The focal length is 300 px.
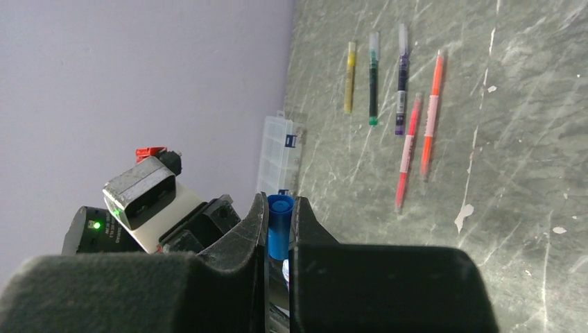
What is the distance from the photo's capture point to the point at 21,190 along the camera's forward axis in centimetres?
56.0

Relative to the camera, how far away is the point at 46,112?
561 millimetres

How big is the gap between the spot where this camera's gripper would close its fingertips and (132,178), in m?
0.124

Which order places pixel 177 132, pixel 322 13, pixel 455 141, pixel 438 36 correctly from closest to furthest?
pixel 455 141
pixel 438 36
pixel 322 13
pixel 177 132

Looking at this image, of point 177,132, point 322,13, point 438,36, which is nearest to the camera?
point 438,36

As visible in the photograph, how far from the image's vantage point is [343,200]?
1.668 ft

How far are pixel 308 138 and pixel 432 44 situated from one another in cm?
31.1

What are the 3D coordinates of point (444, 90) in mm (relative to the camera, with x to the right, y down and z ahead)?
(168, -87, 348)

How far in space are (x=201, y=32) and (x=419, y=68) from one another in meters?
0.496

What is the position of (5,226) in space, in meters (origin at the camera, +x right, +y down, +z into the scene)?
(-0.549, 0.115, 0.557)

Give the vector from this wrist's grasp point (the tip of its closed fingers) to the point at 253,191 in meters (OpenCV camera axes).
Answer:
(-0.112, 0.050, 0.623)

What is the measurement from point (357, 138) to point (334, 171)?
0.266 ft

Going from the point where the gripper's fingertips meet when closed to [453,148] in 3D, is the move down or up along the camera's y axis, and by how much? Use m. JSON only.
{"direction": "up", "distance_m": 0.037}

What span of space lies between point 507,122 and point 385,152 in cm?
16.4

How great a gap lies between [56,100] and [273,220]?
2.163 feet

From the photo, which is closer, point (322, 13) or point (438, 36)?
point (438, 36)

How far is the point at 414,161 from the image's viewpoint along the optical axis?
379 millimetres

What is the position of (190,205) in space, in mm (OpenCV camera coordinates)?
(-91, 33, 251)

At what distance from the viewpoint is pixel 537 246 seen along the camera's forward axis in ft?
0.844

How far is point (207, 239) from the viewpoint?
0.786 feet

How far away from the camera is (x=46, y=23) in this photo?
0.543 m

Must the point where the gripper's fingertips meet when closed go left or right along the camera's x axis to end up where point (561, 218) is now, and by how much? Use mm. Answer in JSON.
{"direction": "right", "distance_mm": 220}

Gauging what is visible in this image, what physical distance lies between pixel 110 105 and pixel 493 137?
25.98 inches

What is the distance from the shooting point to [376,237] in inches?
17.03

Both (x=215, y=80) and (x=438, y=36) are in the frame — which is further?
(x=215, y=80)

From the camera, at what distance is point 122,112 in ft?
2.020

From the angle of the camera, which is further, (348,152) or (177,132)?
(177,132)
